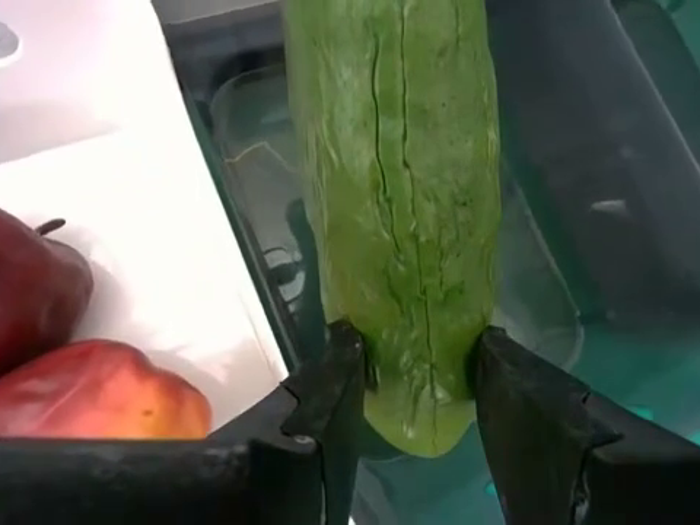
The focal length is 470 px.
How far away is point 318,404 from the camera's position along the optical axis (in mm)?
69

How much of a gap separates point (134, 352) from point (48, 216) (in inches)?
3.17

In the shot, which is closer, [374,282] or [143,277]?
[374,282]

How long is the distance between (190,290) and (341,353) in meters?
0.118

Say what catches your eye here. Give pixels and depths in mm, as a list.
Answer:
- white basket (110,190): 189 mm
- green cucumber (401,190): 90 mm
- dark smoky grey basket (649,248): 174 mm

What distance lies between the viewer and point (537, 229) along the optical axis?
0.738ft

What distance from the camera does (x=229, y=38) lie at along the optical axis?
200 millimetres

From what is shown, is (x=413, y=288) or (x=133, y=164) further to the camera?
(x=133, y=164)

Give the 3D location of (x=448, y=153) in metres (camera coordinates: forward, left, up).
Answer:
(0.089, -0.019, 0.021)

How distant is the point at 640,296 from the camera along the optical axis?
18.3 centimetres

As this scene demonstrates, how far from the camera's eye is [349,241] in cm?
9.6

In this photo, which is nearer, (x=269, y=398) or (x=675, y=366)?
(x=269, y=398)

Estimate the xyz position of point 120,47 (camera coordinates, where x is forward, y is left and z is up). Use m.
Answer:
(0.145, 0.070, 0.065)

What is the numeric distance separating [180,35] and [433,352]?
0.172 metres

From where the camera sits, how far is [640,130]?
0.537 feet

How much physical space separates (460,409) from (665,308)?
0.412 ft

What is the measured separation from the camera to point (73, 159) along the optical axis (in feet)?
0.612

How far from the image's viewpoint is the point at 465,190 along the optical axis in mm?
91
